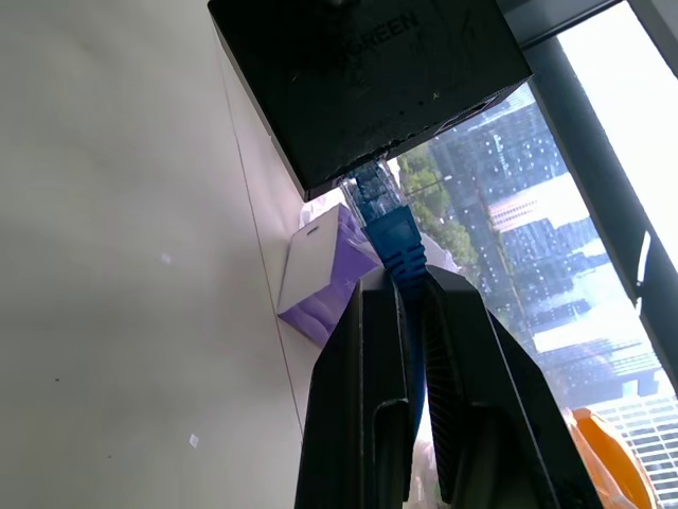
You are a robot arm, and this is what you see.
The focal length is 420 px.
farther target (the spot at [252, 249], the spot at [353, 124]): The spot at [252, 249]
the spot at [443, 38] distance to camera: 3 inches
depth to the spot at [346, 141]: 3 inches
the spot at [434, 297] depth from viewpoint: 3 inches
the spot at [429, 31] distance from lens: 3 inches
